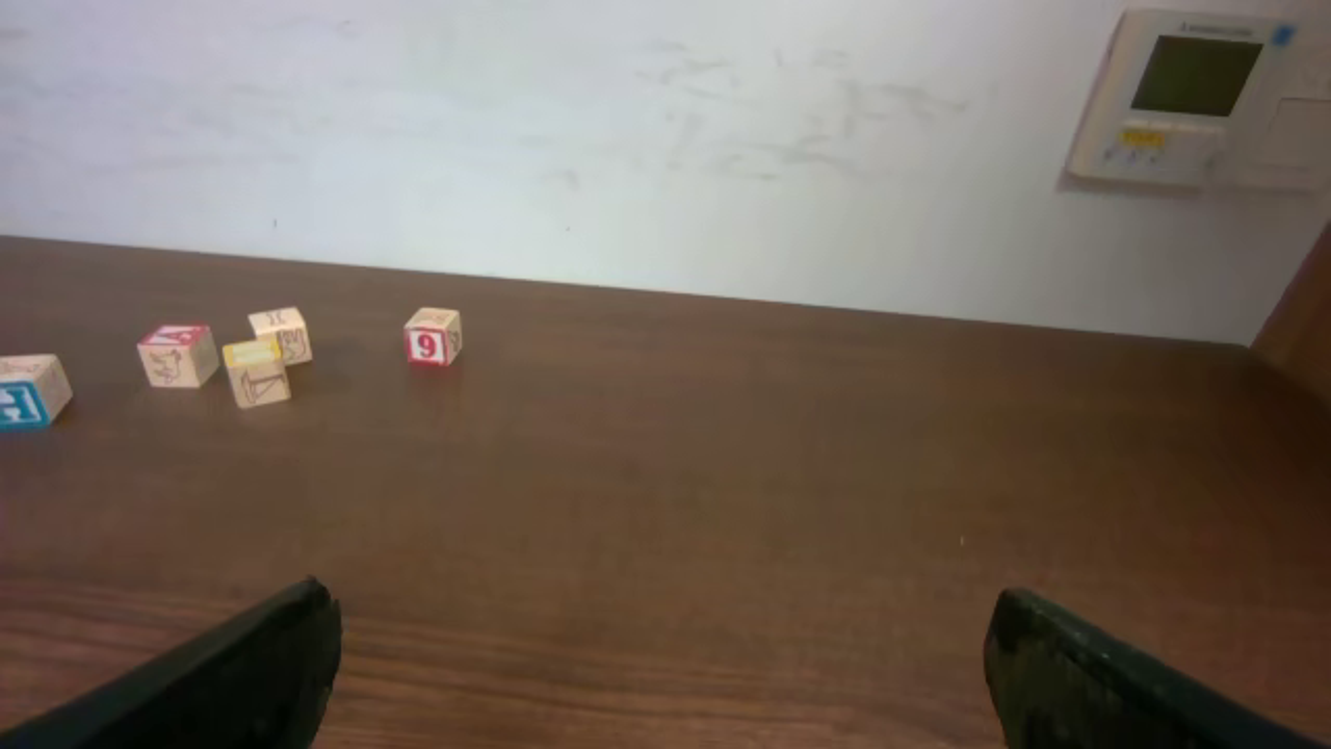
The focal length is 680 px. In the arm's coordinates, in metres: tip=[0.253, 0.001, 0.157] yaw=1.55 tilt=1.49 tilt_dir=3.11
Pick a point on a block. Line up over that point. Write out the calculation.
Block: at (34, 385)
Where the gripper would land: below the image
Error right in the image: about -0.340 m
Error up in the image: about 0.254 m
Image right, in the arm's axes = (cos(yaw), sin(yaw)) = (cos(1.55), sin(1.55)) = (0.021, 1.000)
Image up, in the arm's axes = (-sin(yaw), cos(yaw)) = (-1.000, 0.021)
Move = error right * image right + error up * image up = -0.340 * (0.021, 1.000) + 0.254 * (-1.000, 0.021) = (-0.261, -0.335) m
New position = tip + move = (0.253, 0.001) + (-0.261, -0.335) = (-0.008, -0.334) m
Distance to move = sqrt((-0.261)^2 + (-0.335)^2) = 0.425 m
Lined up before the move (within 0.02 m)? 0.425 >= 0.02, so no
